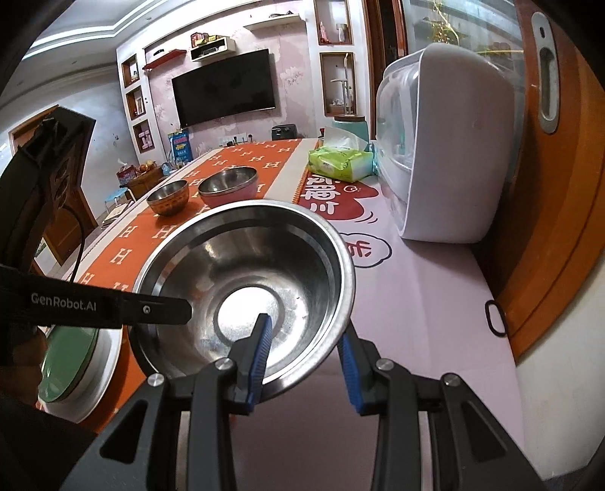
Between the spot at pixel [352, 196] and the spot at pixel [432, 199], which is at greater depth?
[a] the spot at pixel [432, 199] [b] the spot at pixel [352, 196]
[b]
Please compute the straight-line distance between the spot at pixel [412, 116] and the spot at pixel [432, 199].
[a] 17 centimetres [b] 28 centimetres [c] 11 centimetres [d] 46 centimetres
[c]
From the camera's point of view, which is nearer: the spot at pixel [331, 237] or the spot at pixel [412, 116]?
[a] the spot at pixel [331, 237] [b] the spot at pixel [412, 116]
[a]
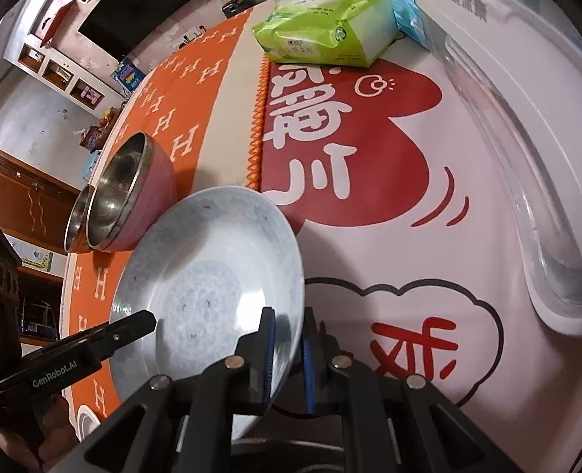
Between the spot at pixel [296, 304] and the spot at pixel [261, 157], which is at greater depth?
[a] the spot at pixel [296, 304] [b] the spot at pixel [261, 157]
[b]
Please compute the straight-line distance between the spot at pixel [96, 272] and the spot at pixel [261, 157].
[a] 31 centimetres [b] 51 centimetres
[a]
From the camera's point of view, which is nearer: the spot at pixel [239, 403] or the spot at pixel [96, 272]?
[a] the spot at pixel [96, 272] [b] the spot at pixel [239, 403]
[b]
